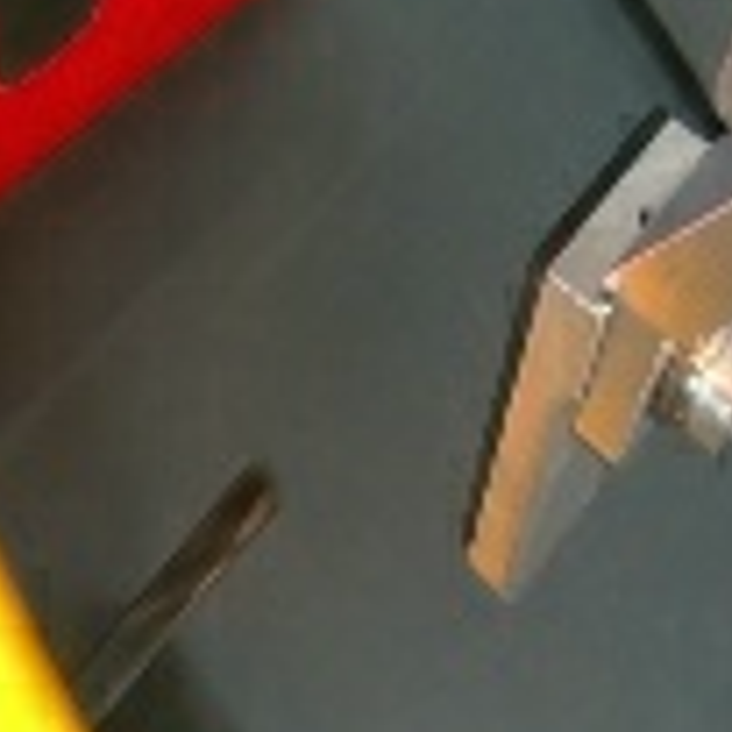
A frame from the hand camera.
Determine whether the surface at (x=74, y=202) is located at a distance greater than 5 in from the camera.
a) No b) Yes
=> b
Looking at this photo, what's the depth of the surface at (x=493, y=188)?
a) 12.1 in b) 7.1 in c) 20.6 in
=> a
I'm trying to tell which is farther from the camera, the surface at (x=366, y=280) or the surface at (x=74, y=415).
a) the surface at (x=74, y=415) b) the surface at (x=366, y=280)
=> b
What's the as-the-crow-flies distance from the surface at (x=493, y=188) to the surface at (x=81, y=302)?
a) 4.6 in b) 2.5 in c) 8.5 in
=> a
farther from camera: the surface at (x=110, y=259) or the surface at (x=692, y=46)?
a) the surface at (x=110, y=259) b) the surface at (x=692, y=46)
=> b
depth of the surface at (x=81, y=302)
a) 9.6 in b) 4.8 in
=> a
